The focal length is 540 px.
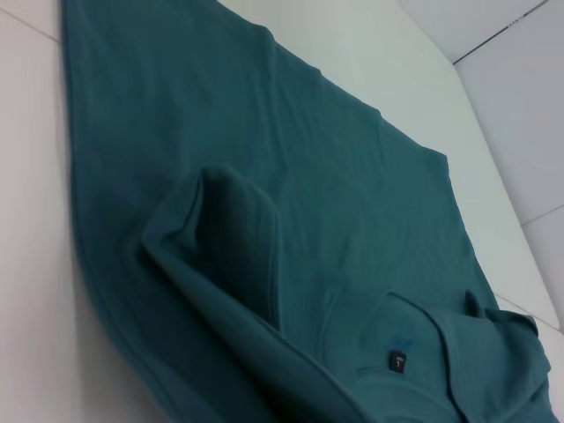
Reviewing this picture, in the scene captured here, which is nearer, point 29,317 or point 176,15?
point 29,317

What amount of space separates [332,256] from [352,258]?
1.02 inches

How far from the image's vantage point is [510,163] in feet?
3.218

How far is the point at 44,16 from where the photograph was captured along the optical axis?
0.953ft

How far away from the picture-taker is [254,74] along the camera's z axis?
44.1 cm

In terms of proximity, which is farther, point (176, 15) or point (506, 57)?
point (506, 57)

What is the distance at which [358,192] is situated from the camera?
48.2 centimetres

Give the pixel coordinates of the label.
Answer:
(398,359)

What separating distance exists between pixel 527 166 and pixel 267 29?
0.652m

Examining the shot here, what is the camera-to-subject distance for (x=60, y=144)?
25.8 centimetres

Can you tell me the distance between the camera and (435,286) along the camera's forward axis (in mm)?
515

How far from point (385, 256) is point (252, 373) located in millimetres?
245

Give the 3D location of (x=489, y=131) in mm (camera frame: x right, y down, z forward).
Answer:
(404, -159, 1027)

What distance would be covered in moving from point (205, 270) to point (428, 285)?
0.285 m

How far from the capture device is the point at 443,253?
57.2 cm

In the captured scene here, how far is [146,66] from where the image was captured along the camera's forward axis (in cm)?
33.6

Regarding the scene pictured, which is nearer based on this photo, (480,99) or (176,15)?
(176,15)

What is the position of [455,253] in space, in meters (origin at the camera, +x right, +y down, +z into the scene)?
(0.197, 0.042, 0.597)

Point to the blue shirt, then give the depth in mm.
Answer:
(265, 159), 394 mm
